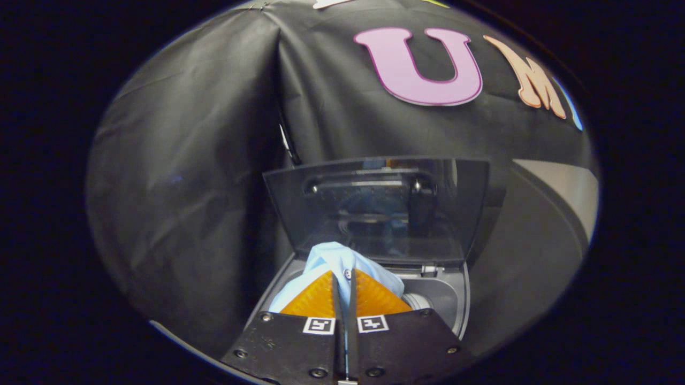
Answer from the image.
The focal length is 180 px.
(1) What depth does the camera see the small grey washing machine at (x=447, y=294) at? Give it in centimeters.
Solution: approximately 21.9 cm
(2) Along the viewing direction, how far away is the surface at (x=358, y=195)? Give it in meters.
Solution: approximately 0.243 m
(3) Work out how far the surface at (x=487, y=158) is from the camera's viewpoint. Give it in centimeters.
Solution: approximately 32.5 cm
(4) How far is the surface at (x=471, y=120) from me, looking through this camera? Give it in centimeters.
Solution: approximately 29.3 cm
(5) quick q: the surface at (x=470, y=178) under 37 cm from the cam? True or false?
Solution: true
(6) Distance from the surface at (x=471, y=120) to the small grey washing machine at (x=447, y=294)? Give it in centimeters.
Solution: approximately 42.2 cm
